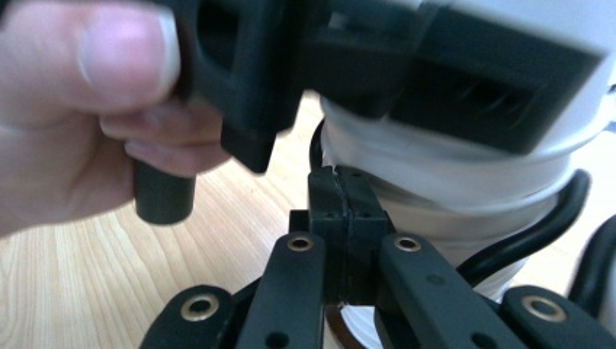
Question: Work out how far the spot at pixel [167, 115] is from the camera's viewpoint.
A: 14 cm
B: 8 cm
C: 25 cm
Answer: B

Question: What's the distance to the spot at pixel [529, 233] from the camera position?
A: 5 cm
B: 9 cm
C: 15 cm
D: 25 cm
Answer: B

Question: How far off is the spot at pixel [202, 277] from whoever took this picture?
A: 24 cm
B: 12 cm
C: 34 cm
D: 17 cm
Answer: A

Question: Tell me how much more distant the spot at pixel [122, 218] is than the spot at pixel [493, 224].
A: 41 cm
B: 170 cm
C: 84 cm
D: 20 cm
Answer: D

